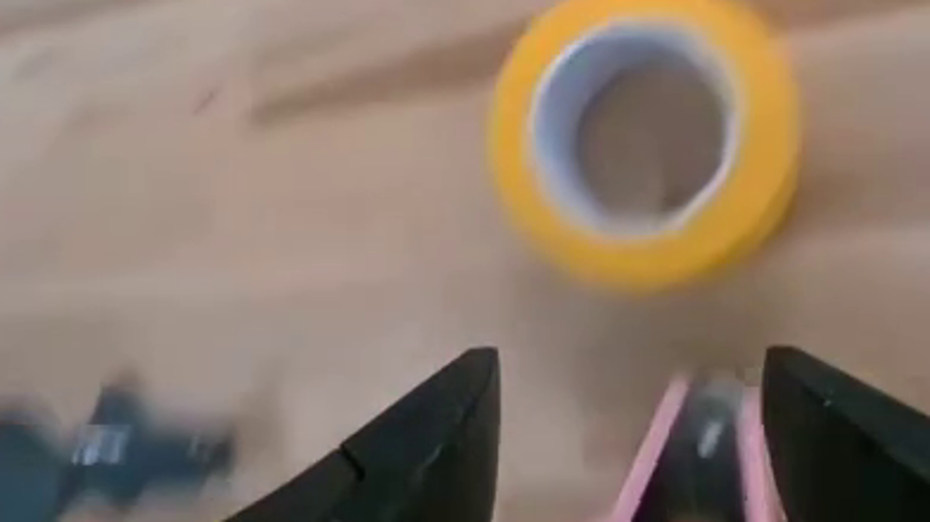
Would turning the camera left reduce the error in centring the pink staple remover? No
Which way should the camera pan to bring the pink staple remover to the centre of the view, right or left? Right
